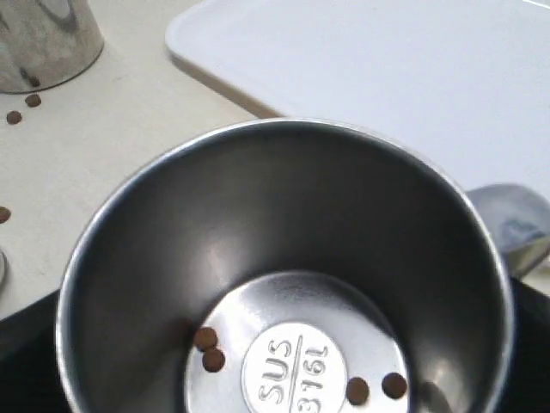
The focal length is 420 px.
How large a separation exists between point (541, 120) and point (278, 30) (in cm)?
16.9

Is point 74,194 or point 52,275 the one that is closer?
point 52,275

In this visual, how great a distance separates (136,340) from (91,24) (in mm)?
242

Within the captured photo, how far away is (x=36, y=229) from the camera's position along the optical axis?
0.643 ft

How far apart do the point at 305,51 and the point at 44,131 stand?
163 millimetres

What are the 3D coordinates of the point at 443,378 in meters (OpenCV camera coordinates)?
(0.036, 0.041, 0.092)

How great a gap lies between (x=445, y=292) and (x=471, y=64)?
0.205 m

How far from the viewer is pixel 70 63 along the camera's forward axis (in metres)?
0.265

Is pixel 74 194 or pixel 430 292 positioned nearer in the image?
pixel 430 292

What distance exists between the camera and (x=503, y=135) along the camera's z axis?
217 mm

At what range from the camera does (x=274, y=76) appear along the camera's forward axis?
0.258 metres

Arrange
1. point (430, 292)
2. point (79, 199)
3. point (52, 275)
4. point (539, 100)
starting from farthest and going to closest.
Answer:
1. point (539, 100)
2. point (79, 199)
3. point (52, 275)
4. point (430, 292)

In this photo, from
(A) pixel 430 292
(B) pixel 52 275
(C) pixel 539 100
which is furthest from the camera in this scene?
(C) pixel 539 100

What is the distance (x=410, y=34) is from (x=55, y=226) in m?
0.238

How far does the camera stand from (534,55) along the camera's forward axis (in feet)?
0.845

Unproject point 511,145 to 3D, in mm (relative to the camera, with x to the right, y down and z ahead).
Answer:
(118, -22, 212)

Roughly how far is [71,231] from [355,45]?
0.200 metres

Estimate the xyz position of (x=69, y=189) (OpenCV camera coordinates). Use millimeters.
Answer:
(-101, 0, 210)

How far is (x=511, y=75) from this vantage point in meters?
0.247

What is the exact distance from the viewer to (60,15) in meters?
0.249

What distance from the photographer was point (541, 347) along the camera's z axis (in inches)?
2.77

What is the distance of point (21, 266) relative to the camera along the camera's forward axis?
0.184 metres

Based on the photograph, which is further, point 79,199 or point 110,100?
point 110,100
